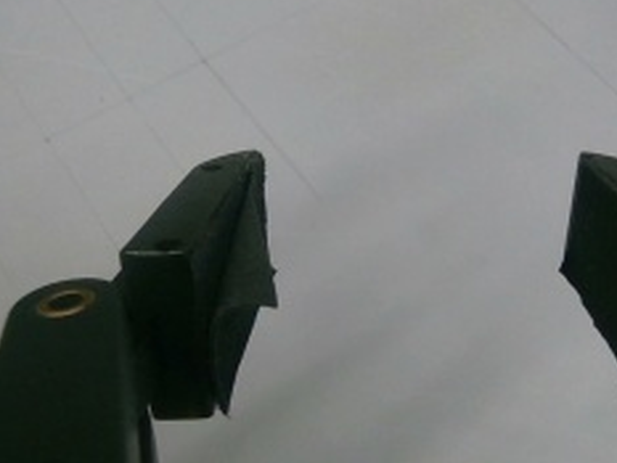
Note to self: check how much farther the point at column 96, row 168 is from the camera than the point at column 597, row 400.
4.0 cm.
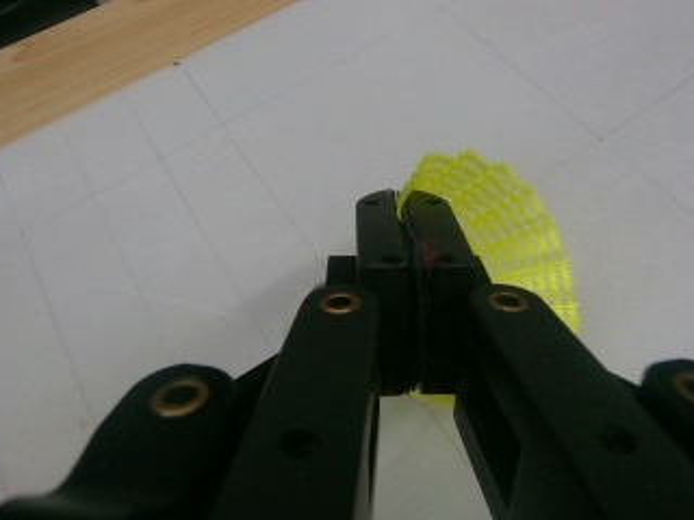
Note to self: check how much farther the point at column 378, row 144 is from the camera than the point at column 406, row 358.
10.4 cm.
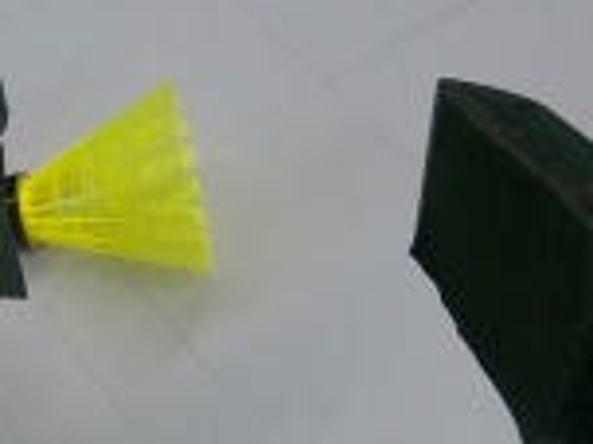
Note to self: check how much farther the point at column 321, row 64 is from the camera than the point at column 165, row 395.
9.2 cm.
